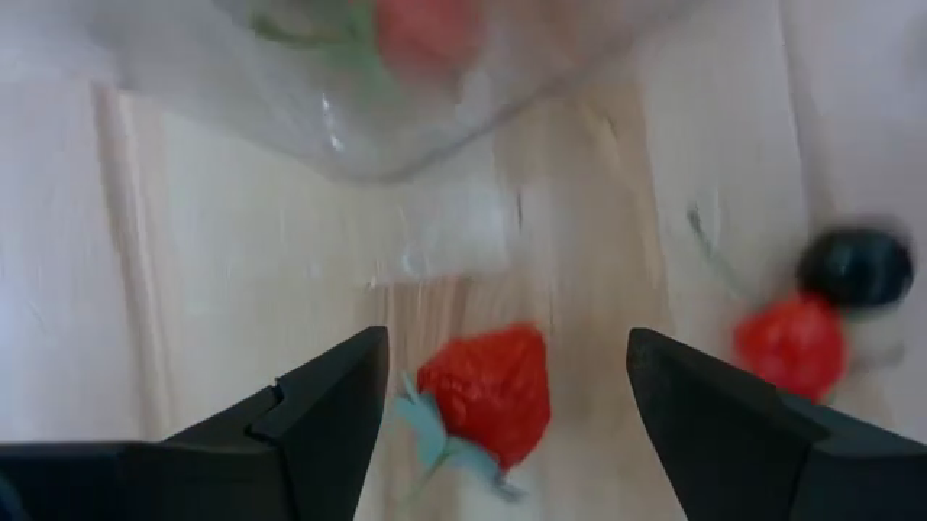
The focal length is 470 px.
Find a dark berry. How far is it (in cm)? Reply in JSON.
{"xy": [855, 268], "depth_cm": 11.4}
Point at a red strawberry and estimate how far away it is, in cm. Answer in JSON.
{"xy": [485, 398], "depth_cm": 10.8}
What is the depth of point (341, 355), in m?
0.09
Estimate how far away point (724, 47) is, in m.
0.13
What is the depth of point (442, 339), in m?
0.13
